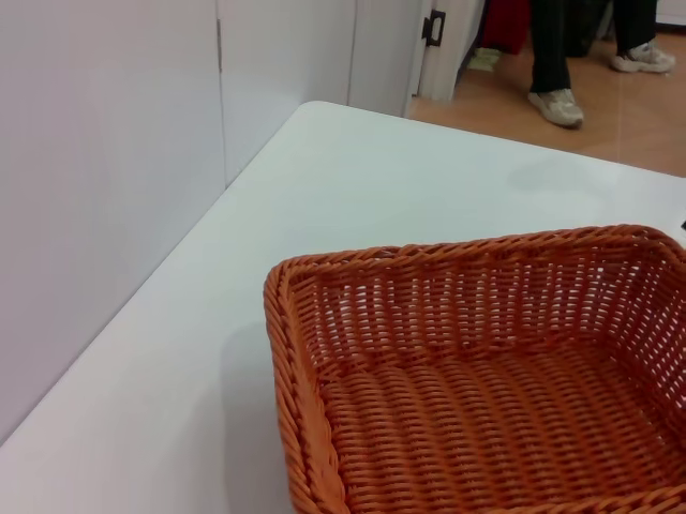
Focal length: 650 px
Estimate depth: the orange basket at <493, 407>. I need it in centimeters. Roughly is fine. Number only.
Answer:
43
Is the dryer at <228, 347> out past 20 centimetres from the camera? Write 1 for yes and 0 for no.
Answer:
Dryer not found
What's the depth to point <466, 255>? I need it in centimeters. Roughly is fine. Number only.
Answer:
42
